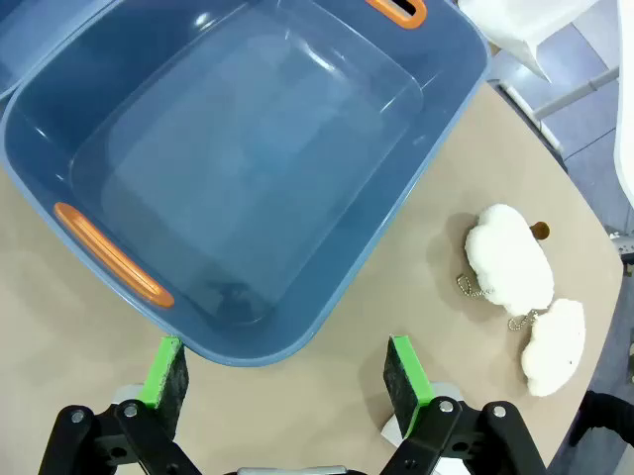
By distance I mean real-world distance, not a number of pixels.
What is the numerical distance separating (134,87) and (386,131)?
199 millimetres

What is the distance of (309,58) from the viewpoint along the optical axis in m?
0.267

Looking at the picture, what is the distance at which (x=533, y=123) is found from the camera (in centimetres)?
142.5

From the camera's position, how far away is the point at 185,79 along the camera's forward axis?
0.790ft

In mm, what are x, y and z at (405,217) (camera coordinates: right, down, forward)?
(66, -20, 267)

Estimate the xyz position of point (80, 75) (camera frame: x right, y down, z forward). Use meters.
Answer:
(-0.156, -0.111, 0.182)

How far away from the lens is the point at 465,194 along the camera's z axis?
286 millimetres

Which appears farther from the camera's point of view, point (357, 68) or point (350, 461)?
point (357, 68)

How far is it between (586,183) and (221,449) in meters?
2.022

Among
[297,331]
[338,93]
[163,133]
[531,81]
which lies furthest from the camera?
[531,81]

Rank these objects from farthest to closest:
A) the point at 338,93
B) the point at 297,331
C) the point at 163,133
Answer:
the point at 338,93 → the point at 163,133 → the point at 297,331

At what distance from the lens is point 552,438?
11.04 inches

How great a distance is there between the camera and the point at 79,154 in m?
0.215

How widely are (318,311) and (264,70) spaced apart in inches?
7.83

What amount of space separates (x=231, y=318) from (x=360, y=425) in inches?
4.76

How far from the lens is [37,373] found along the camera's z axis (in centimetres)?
18.8

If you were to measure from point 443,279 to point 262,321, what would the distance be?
0.143 metres

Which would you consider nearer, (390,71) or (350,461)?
(350,461)

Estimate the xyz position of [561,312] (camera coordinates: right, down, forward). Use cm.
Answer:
(21.7, 6.1, 26.7)

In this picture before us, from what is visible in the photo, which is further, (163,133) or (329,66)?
(329,66)

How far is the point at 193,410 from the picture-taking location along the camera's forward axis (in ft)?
0.702

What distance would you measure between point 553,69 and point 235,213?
2273 mm

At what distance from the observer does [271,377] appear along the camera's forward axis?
229 mm
